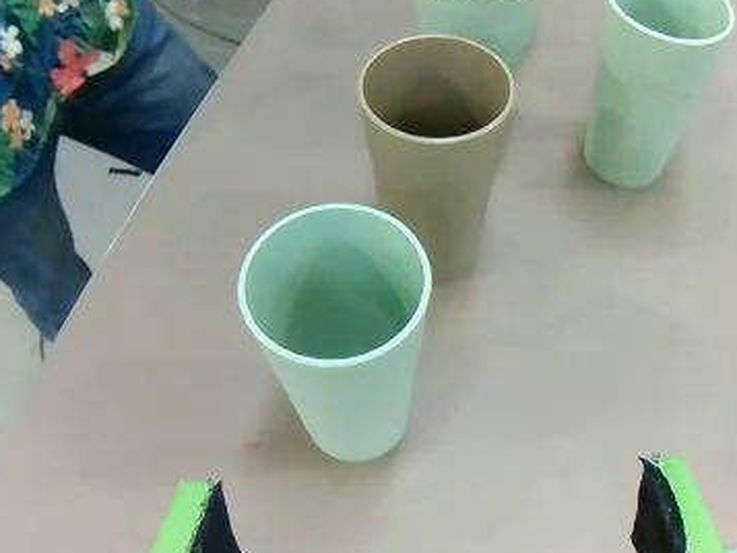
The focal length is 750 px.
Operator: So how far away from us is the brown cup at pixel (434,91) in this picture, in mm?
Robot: The depth is 463 mm.
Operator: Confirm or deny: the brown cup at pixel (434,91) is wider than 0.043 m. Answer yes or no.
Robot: yes
